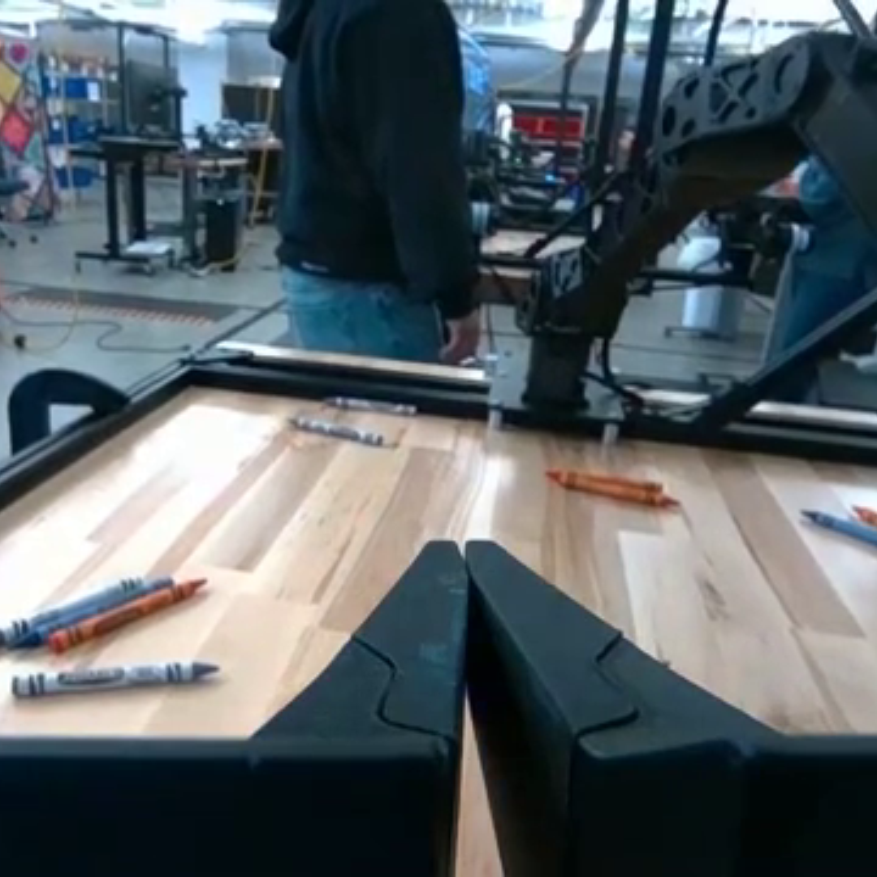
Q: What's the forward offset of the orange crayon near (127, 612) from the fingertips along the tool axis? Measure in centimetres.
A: 26.7
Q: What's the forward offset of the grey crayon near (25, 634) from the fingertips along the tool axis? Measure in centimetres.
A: 23.8
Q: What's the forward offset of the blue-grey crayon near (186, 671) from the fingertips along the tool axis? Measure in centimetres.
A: 22.0
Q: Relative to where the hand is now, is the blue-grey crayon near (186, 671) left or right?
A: left
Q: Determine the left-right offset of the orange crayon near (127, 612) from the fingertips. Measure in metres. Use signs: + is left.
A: 0.154
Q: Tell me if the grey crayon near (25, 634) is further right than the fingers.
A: No
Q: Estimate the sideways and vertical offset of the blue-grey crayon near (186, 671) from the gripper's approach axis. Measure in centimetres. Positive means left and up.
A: (11.1, -17.5)
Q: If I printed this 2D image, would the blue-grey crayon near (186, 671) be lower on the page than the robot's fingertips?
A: Yes
